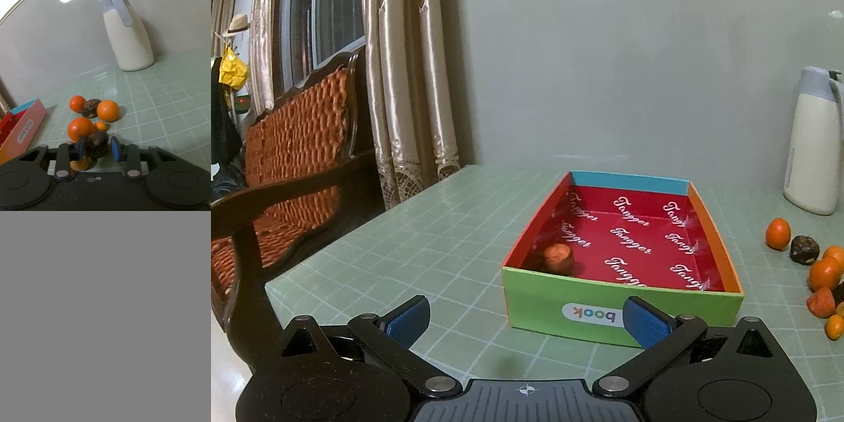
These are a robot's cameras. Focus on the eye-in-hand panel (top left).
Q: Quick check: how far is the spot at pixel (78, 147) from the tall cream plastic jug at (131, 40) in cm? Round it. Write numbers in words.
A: Thirty-three centimetres
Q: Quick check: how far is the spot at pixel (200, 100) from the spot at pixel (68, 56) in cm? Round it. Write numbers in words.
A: Fifty-one centimetres
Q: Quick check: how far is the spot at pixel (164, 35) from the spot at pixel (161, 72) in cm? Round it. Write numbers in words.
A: Twenty-four centimetres
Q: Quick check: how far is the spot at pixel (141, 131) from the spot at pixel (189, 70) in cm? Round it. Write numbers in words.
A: Twenty-five centimetres
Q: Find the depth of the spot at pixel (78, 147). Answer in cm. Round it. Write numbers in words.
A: Ten centimetres
